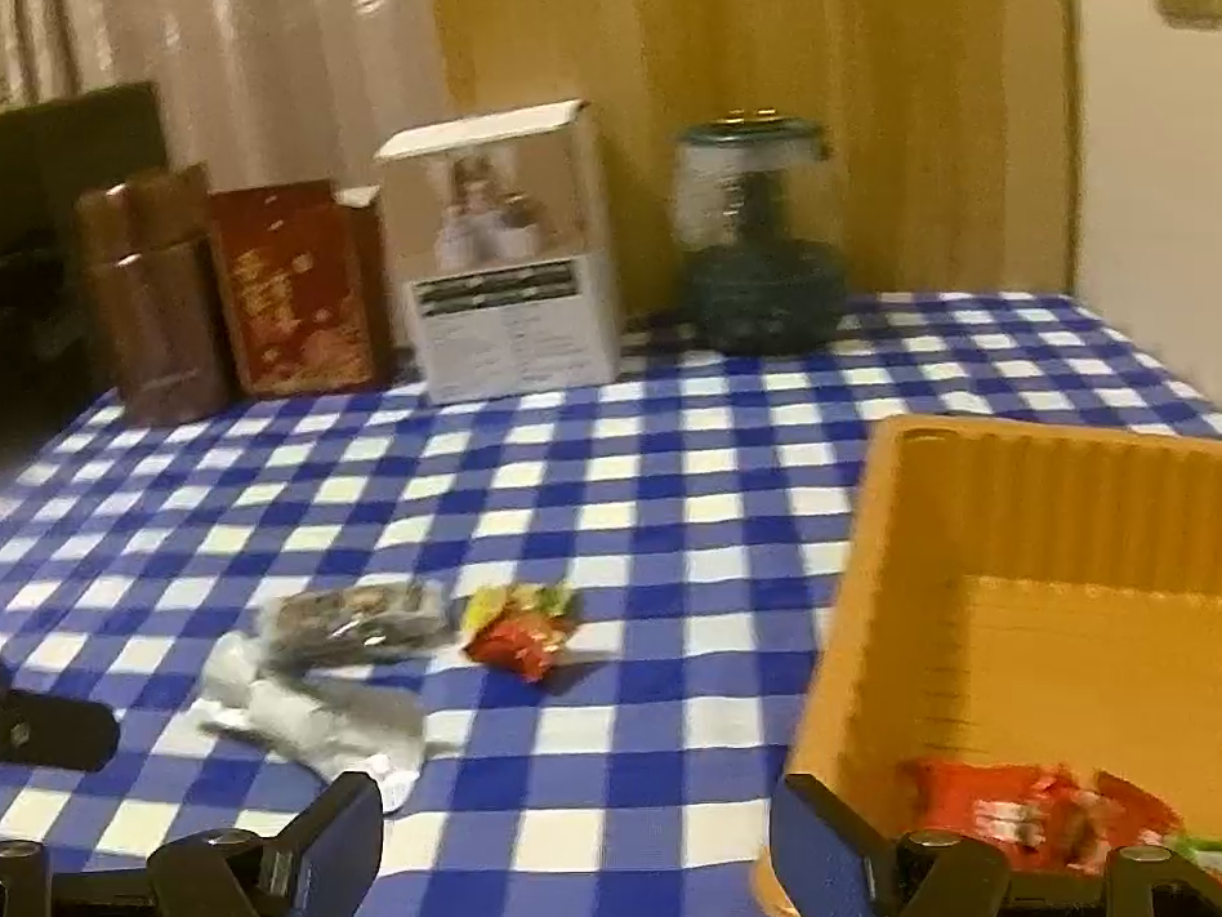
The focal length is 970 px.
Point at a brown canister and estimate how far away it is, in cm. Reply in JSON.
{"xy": [145, 231], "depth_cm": 64.1}
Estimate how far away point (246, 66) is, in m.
1.416
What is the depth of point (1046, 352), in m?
0.615
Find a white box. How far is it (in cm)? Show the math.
Pixel: (496, 208)
Edges: (389, 266), (608, 239)
Size in pixels = sqrt((608 - 389)**2 + (266 - 239)**2) = 221 px
Real size ~ 14.8 cm
Distance = focal length * real size / size in pixels = 970 * 14.8 / 221 = 65.0 cm
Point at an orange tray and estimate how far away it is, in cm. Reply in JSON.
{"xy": [1162, 615], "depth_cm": 35.5}
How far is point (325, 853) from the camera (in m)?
0.104
